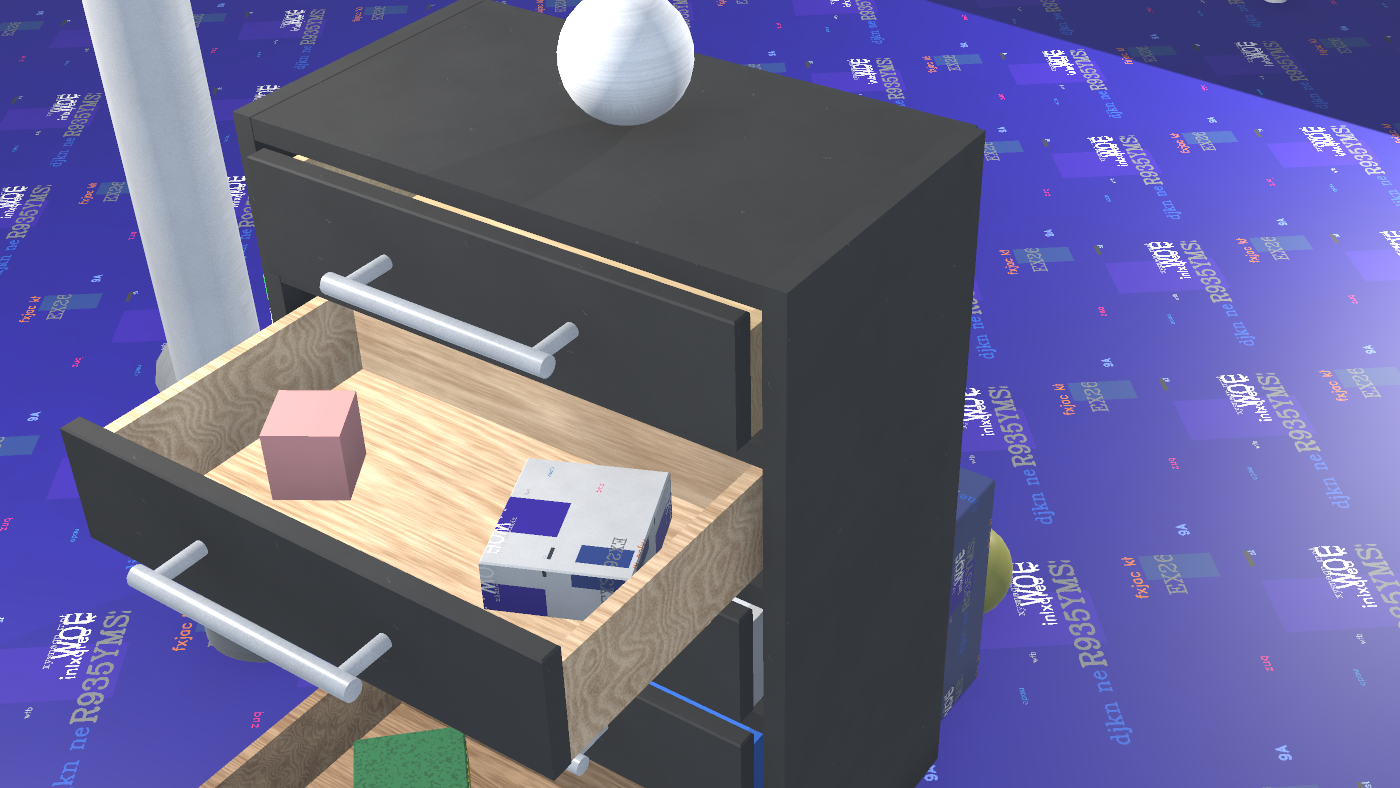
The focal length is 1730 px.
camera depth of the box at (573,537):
0.806m
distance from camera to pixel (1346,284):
1.541m
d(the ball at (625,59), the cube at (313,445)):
0.246m
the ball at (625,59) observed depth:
0.810m
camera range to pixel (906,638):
0.970m
